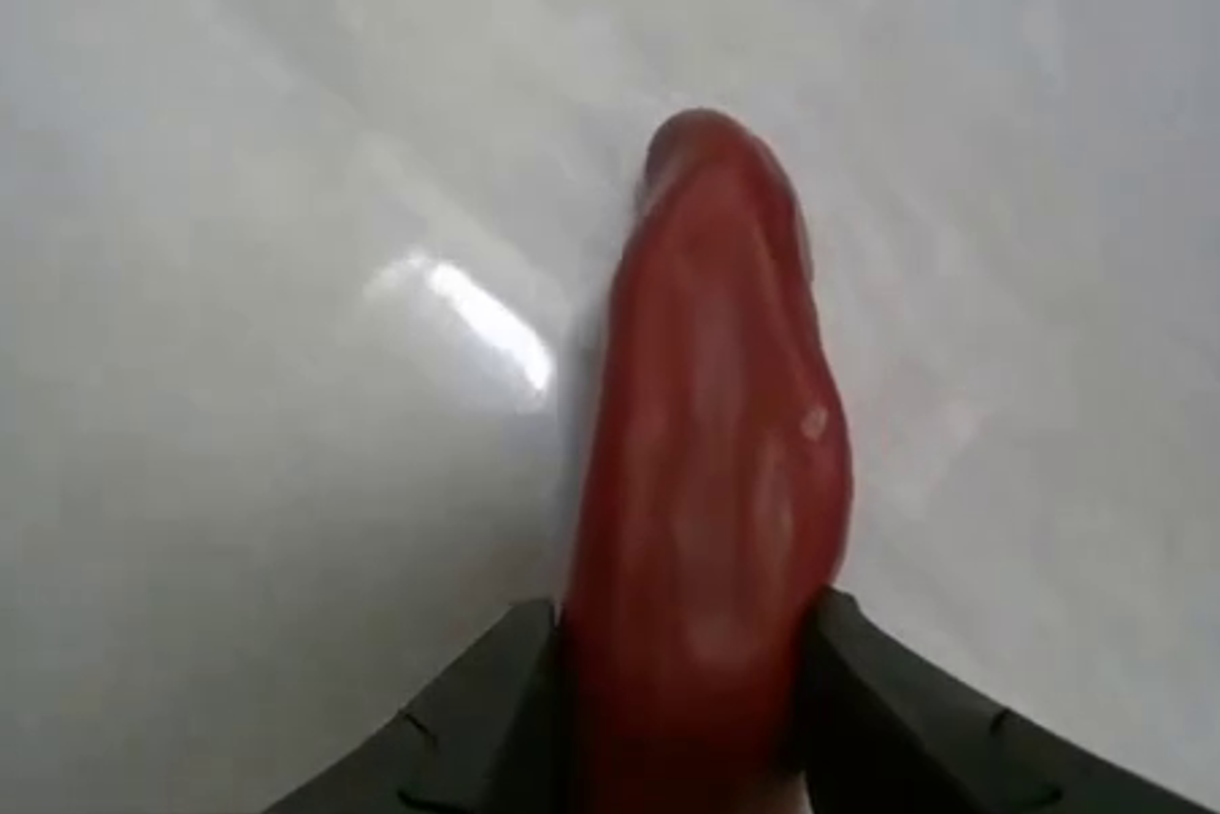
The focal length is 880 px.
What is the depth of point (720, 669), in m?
0.096
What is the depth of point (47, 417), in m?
0.120
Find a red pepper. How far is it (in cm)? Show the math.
Pixel: (715, 512)
Edge pixels: (584, 496), (843, 535)
Size in pixels = √((843 − 584)² + (535 − 496)²) = 262 px
Actual size ≈ 3.1 cm
Distance = focal length × actual size / size in pixels = 880 × 3.1 / 262 = 10.4 cm
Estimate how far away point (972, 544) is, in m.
0.135
